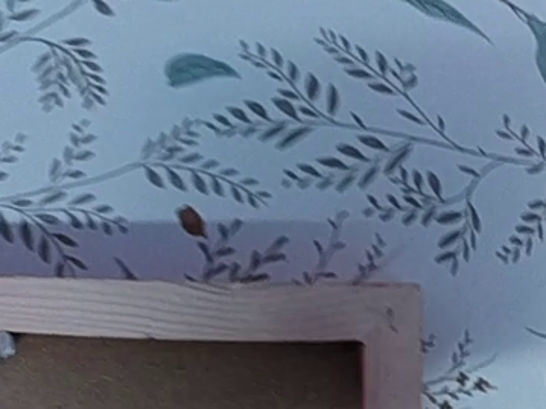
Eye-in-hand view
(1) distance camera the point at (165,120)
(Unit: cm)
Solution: 15.9 centimetres
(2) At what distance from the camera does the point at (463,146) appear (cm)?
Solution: 15.6 centimetres
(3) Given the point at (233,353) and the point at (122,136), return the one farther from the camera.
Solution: The point at (122,136)
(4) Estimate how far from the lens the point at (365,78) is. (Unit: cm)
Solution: 16.0 centimetres
